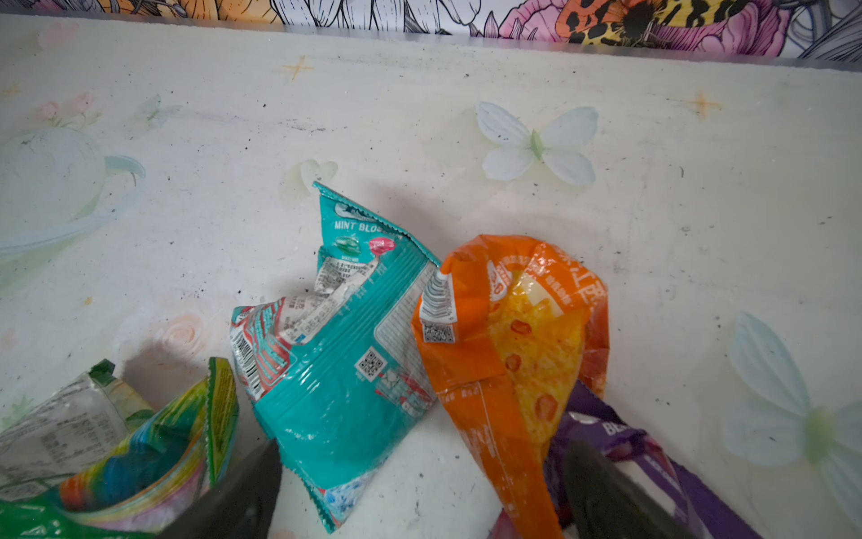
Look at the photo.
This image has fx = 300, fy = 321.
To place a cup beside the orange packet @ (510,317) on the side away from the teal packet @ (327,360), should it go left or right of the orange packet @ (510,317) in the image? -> Right
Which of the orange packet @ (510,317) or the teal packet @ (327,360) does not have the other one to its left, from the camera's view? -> The teal packet
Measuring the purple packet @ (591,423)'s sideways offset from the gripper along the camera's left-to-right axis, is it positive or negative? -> Positive
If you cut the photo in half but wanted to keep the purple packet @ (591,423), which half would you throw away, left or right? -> Left
